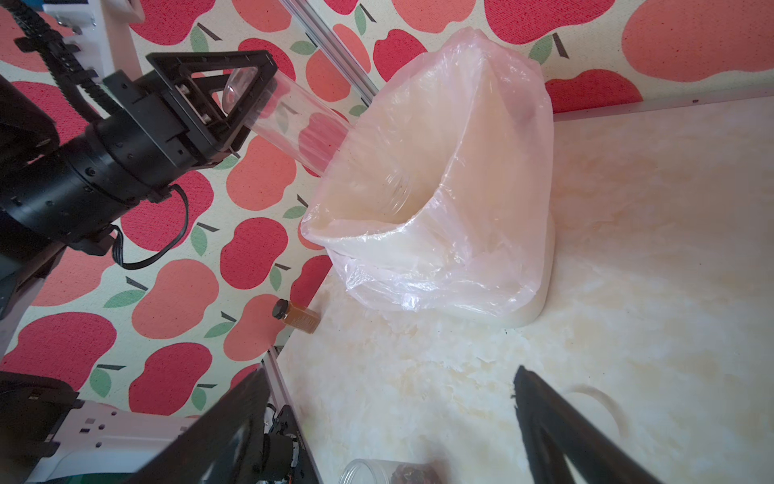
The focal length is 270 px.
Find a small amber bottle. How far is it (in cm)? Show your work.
Pixel: (295, 316)
Edge pixels: (274, 307), (318, 325)
Size in the image = sqrt((318 - 274)^2 + (325 - 307)^2) = 48 px
True size ≈ 11.5 cm
Distance = focal length * true size / size in the image = 270 * 11.5 / 48 = 64.7 cm
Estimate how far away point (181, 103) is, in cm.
16.3
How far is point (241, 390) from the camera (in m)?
0.086
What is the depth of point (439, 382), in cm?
40.1
